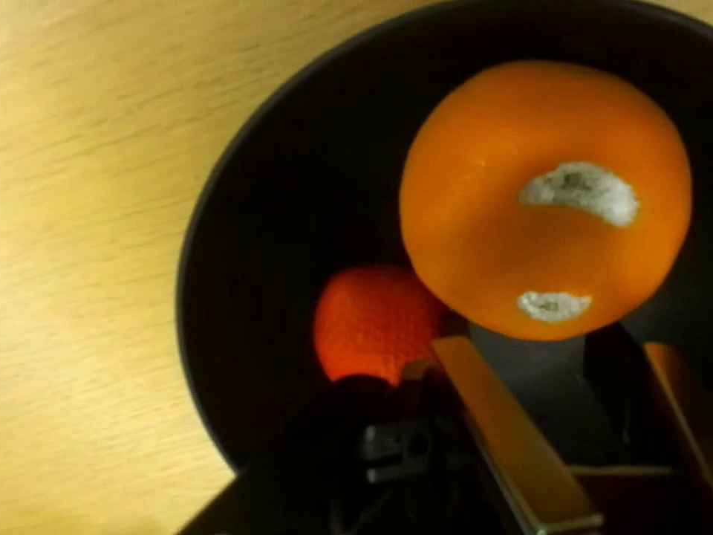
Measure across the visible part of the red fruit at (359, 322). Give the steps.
True size ≈ 4.1 cm
Edge pixels: (314, 319), (441, 328)
Size in pixels = sqrt((441 - 314)^2 + (328 - 319)^2) = 127 px
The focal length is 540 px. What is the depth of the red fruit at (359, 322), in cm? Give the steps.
Depth = focal length * true size / size in pixels = 540 * 4.1 / 127 = 17.4 cm
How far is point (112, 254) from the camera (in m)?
0.21
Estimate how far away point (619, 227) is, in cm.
12.1
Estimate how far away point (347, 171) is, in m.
0.17
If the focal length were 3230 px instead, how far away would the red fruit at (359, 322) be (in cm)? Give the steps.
Depth = focal length * true size / size in pixels = 3230 * 4.1 / 127 = 104.3 cm
